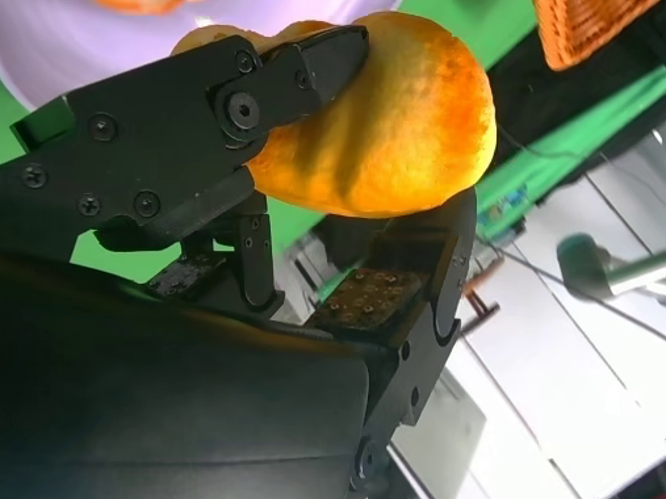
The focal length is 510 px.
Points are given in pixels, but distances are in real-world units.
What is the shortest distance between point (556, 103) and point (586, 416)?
1337 mm

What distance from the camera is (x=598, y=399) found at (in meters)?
1.658

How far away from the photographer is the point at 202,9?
0.657 ft

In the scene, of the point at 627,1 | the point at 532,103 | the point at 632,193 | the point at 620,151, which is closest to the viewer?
the point at 627,1

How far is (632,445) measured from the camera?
1.619 meters

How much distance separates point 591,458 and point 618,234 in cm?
76.0

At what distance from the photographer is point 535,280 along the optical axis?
172.1 centimetres

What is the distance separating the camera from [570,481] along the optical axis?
5.612 feet

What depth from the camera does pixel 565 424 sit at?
169.8 centimetres

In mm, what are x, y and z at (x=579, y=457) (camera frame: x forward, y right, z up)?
(1680, 833, -704)

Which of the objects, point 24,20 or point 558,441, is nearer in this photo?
point 24,20

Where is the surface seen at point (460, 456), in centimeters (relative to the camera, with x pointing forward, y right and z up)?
(122.5, 30.7, -49.7)

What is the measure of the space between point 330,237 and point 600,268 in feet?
2.632

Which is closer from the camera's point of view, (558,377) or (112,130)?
(112,130)

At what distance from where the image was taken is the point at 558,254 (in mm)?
1326

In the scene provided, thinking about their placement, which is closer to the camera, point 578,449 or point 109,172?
point 109,172

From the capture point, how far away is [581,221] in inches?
63.34

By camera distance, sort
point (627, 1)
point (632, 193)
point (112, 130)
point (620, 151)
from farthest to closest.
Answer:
point (632, 193), point (620, 151), point (627, 1), point (112, 130)

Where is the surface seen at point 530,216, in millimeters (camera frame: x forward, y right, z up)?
(1685, 671, 114)

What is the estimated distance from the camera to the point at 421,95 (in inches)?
3.70

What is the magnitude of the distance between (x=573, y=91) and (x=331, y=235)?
0.430m

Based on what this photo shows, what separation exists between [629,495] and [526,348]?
1714 millimetres

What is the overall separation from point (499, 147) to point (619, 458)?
1.410 metres
